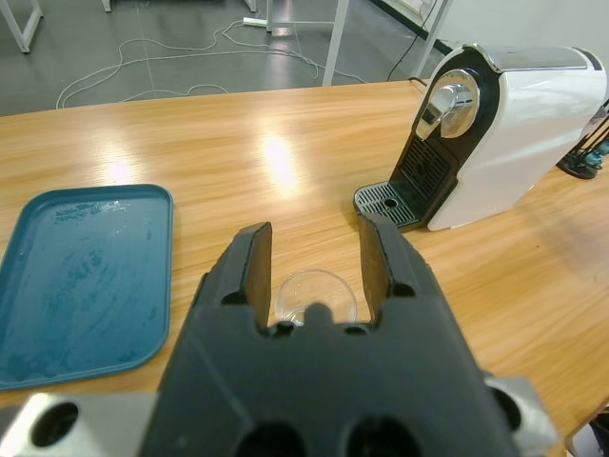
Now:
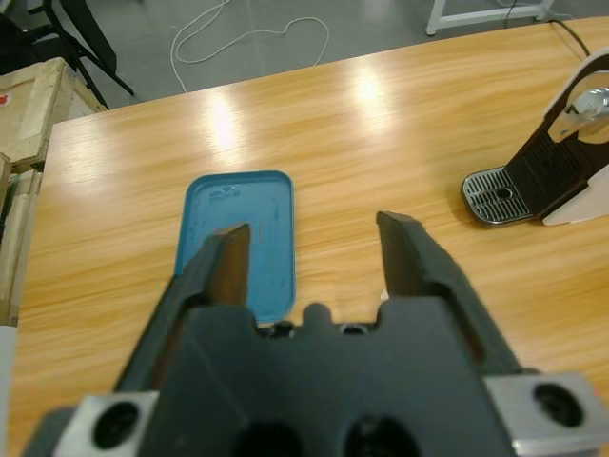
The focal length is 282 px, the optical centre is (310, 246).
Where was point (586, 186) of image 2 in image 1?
[457, 181]
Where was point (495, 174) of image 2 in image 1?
[381, 187]
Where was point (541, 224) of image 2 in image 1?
[427, 229]
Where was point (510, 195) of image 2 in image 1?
[396, 204]
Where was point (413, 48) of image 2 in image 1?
[299, 90]
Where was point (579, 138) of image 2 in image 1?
[442, 135]
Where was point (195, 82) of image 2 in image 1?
hidden
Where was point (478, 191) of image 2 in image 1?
[368, 202]
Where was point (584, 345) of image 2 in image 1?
[489, 339]
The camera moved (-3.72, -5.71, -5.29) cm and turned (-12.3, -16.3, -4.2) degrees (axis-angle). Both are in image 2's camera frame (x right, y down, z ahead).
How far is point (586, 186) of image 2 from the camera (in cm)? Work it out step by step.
Same point in image 1: (457, 181)
Lens distortion: small
With the camera's turn undone = (457, 181) rotated by (12.3, 16.3, 4.2) degrees = (611, 106)
Parallax in y = 106 - 186 = -80 px
Pixels from centre = 106 - 246 = -140 px
Depth = (focal length × move down - pixels from centre × move ahead) / parallax = (282 × (-5.71) - (-140) × (-5.29)) / (-80) = (-1610.22 - 740.6) / (-80) = -2350.82 / (-80) = 29.4 cm
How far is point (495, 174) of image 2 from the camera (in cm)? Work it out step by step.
Same point in image 1: (381, 187)
Lens distortion: small
With the camera's turn undone = (381, 187) rotated by (12.3, 16.3, 4.2) degrees = (494, 117)
Parallax in y = 117 - 174 = -57 px
Pixels from centre = 117 - 246 = -129 px
Depth = (focal length × move down - pixels from centre × move ahead) / parallax = (282 × (-5.71) - (-129) × (-5.29)) / (-57) = (-1610.22 - 682.41) / (-57) = -2292.63 / (-57) = 40.2 cm
